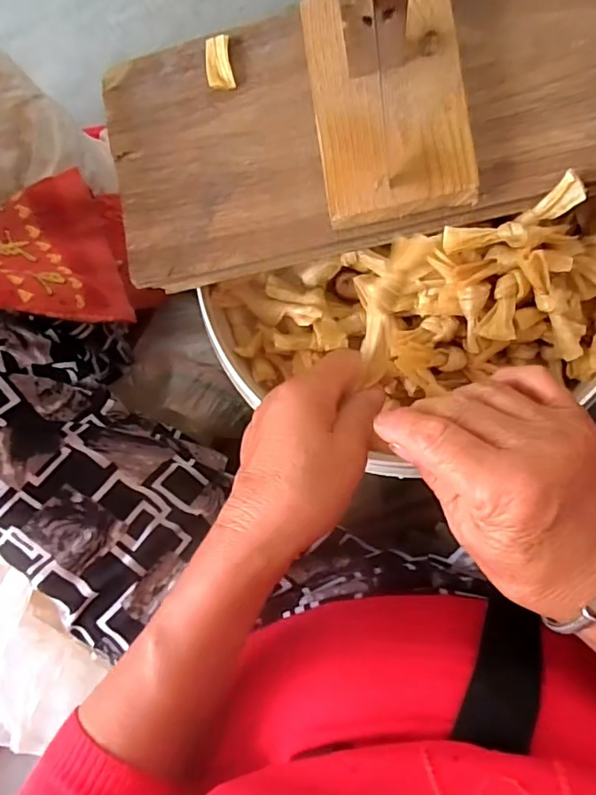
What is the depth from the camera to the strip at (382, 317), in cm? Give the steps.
Edge pixels: (424, 235), (368, 381)
True size across the line of sight ≈ 8.7 cm
Apparent size = √((424 - 368)² + (381 - 235)²) = 156 px
Focal length ≈ 560 px
Distance = focal length · true size / apparent size = 560 · 8.7 / 156 = 31.2 cm
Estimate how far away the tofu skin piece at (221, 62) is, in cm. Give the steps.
Edge pixels: (215, 35), (224, 90)
True size across the line of sight ≈ 3.8 cm
Apparent size = √((224 - 215)² + (90 - 35)²) = 56 px
Distance = focal length · true size / apparent size = 560 · 3.8 / 56 = 38.0 cm
